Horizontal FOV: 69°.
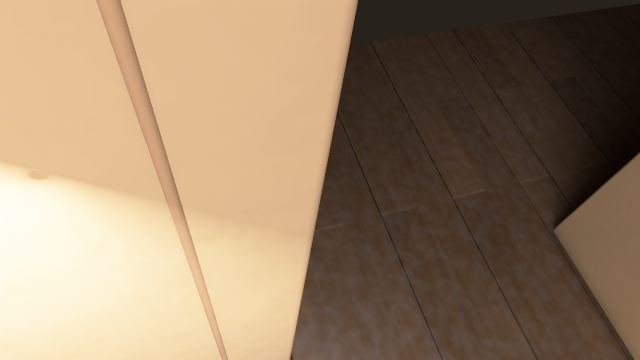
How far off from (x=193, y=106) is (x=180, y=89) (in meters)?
0.013

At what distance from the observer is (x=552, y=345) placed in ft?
4.652

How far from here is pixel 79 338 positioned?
0.413 meters

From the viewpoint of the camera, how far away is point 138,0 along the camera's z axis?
167mm

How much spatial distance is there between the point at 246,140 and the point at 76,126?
0.268ft

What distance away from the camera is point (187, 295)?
0.406 meters

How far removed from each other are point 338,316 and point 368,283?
0.145 m

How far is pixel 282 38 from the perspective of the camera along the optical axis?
20.2cm

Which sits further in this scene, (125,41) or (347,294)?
(347,294)

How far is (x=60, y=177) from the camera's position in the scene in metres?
0.232

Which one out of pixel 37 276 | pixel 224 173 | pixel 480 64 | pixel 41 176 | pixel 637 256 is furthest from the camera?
pixel 480 64

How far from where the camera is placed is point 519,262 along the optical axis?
61.48 inches

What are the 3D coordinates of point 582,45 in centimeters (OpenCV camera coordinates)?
(125.1, -64.1, 222.8)

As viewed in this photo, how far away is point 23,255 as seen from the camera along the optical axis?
279 millimetres

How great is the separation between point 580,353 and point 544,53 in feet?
4.486

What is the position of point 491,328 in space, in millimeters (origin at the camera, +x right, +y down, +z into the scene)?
(524, 454, 1429)

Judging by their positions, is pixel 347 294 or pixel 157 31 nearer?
pixel 157 31

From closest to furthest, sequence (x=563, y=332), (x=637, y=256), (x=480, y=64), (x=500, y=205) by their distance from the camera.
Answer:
1. (x=637, y=256)
2. (x=563, y=332)
3. (x=500, y=205)
4. (x=480, y=64)

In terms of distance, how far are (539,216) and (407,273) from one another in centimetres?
55.7

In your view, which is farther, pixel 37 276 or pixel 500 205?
pixel 500 205

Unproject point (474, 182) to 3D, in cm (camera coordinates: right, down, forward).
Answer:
(57.0, 0.9, 172.5)

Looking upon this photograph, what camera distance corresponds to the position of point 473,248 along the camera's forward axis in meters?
1.574

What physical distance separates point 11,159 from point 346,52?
16.2cm
